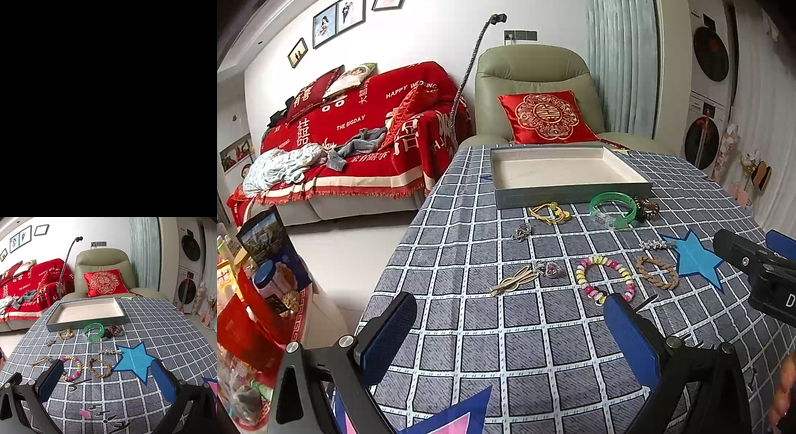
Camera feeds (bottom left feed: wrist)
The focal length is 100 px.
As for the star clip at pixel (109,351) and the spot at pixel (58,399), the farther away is the star clip at pixel (109,351).
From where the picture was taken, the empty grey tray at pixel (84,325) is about 0.351 meters away.
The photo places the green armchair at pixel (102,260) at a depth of 1.135 meters.
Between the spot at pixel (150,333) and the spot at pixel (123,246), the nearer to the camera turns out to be the spot at pixel (150,333).
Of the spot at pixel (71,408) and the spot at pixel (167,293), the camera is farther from the spot at pixel (167,293).
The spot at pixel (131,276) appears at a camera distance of 1.224 meters.
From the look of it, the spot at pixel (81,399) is 0.162 meters from the camera.
